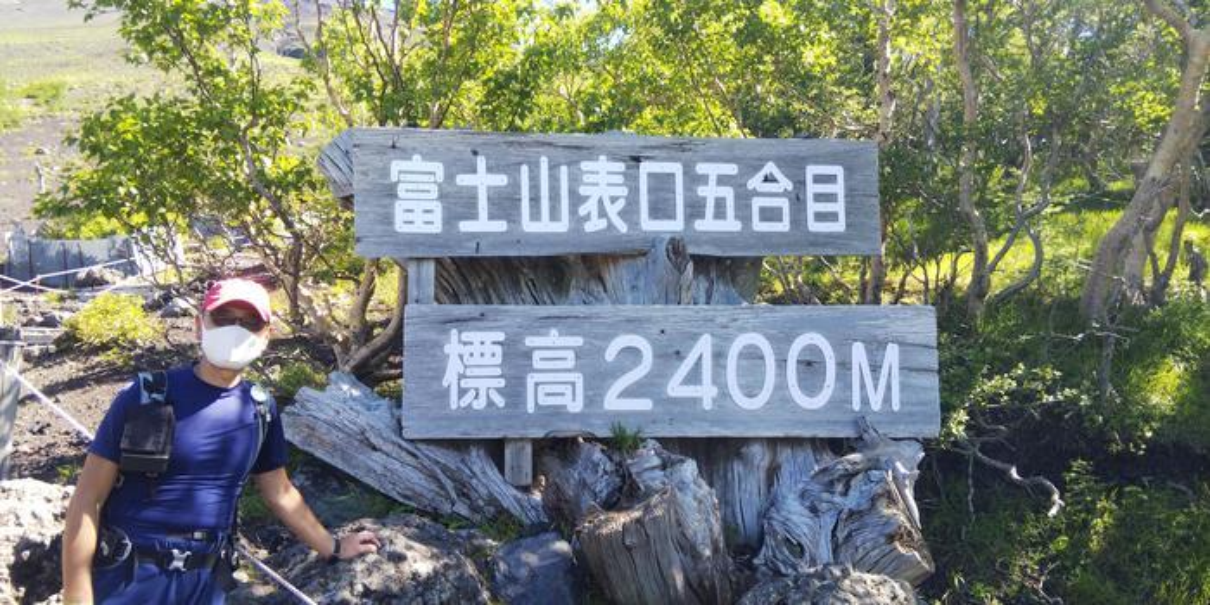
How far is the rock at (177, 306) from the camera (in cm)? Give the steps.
Edges: (157, 313), (197, 311)
Real span ≈ 38.6 cm
Span in pixels = √((197 - 157)² + (313 - 311)²) = 40 px
Focal length ≈ 1060 px
Distance from the camera = focal length × real span / span in pixels = 1060 × 38.6 / 40 = 1022.9 cm
